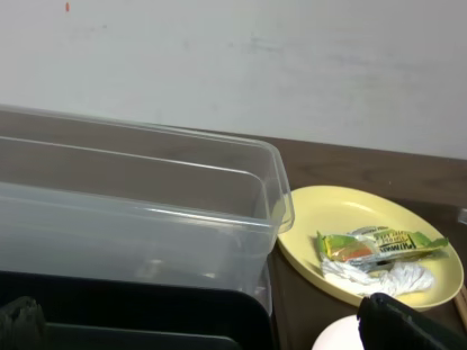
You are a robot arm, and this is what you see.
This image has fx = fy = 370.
distance from fingertips to the yellow plate at <335, 208>? (Unit: centimetres) Roughly is fine. Leave out the unit.
37
